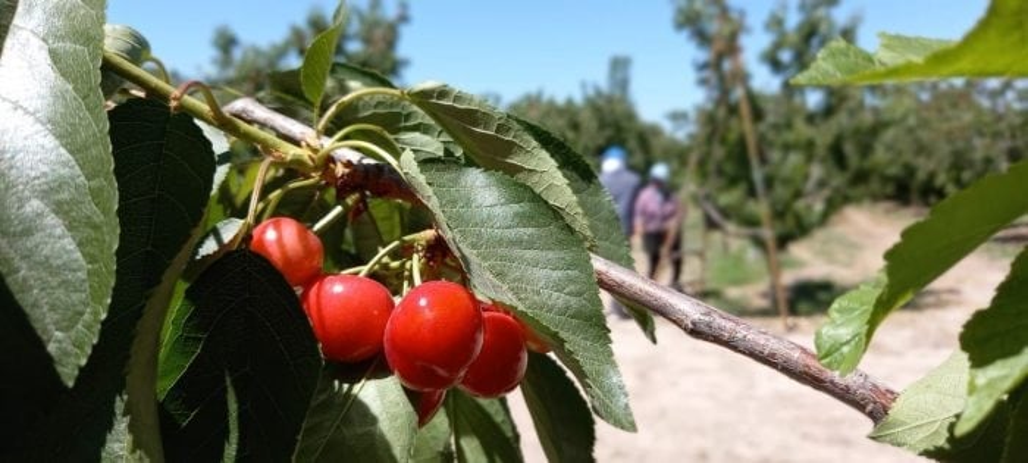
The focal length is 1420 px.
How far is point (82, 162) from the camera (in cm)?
23.2
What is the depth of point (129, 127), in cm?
27.8
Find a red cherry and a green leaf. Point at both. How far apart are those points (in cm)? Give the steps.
Red cherry: at (433, 335), depth: about 27.9 cm
Green leaf: at (526, 269), depth: about 28.2 cm
Difference in the image plane: about 2.2 cm
Depth difference = 28.2 - 27.9 = 0.3 cm
Distance = sqrt(difference in the image plane^2 + depth difference^2) = sqrt(2.2^2 + 0.3^2) = 2.2 cm
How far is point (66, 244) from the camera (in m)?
0.228
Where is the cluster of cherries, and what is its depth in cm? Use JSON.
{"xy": [406, 327], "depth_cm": 28.6}
